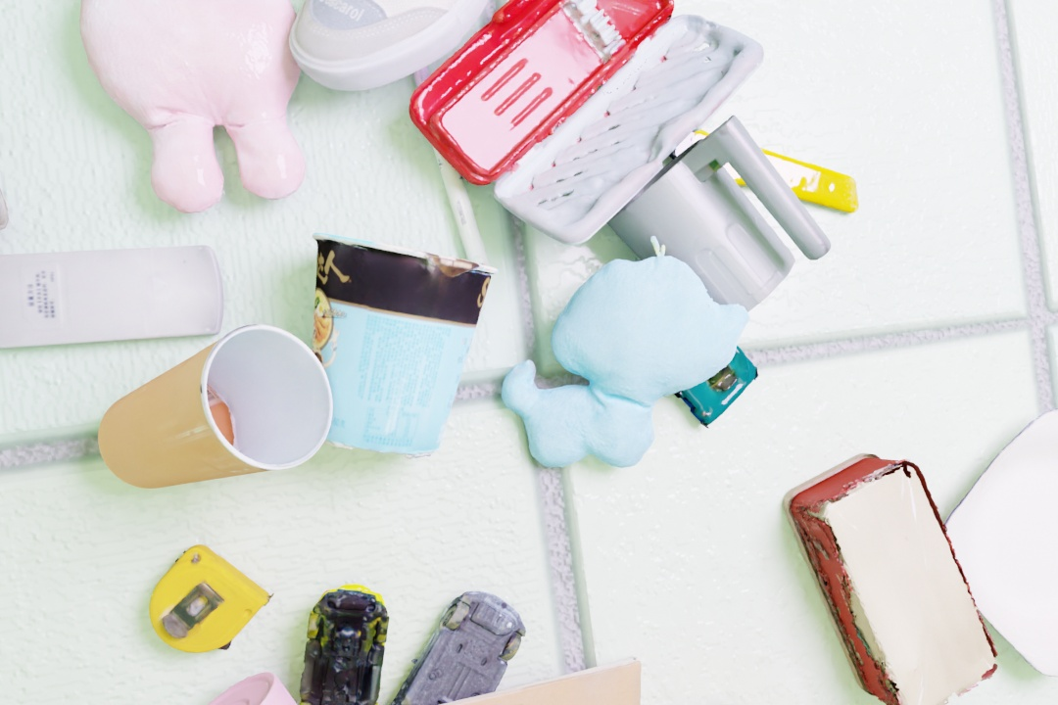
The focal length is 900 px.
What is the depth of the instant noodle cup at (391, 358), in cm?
54.3
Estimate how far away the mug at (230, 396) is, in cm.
50.2
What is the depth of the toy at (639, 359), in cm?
58.0
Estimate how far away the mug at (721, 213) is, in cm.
58.4
